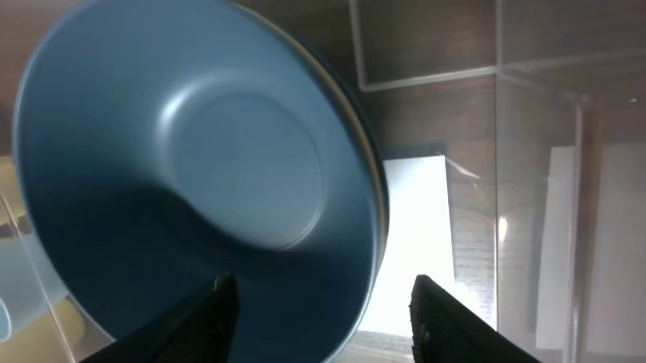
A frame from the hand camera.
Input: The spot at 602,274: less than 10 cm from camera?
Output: No
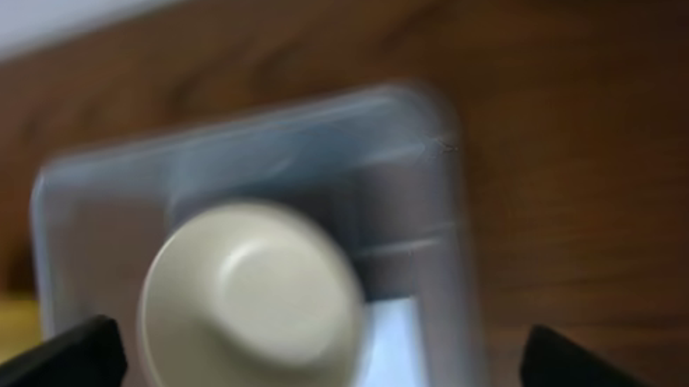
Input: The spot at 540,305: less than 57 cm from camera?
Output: Yes
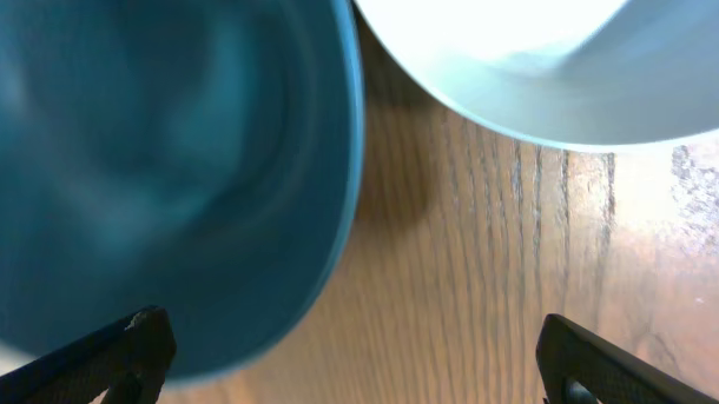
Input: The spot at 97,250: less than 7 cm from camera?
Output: No
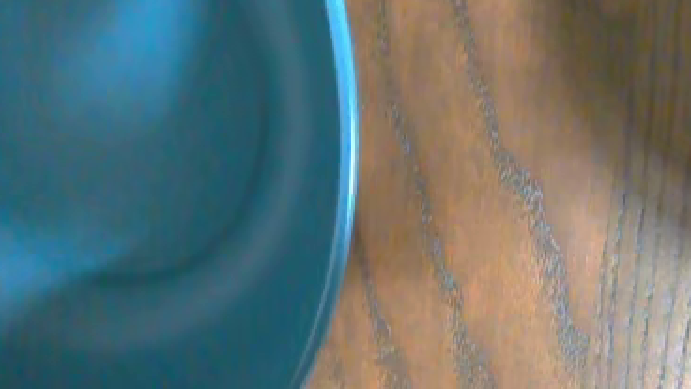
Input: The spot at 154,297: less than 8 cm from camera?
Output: No
